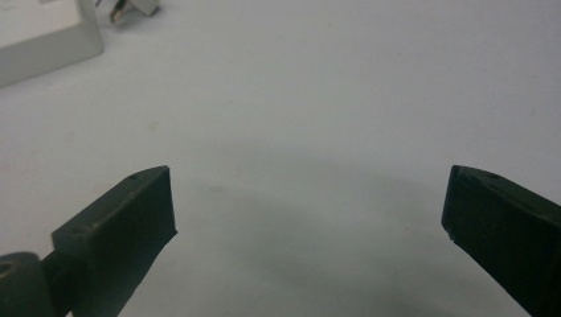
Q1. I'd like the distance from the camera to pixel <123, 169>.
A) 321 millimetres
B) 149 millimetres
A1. B) 149 millimetres

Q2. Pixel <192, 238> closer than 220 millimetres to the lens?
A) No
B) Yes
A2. B) Yes

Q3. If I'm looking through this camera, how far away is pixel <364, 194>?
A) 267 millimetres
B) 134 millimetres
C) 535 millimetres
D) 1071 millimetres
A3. B) 134 millimetres

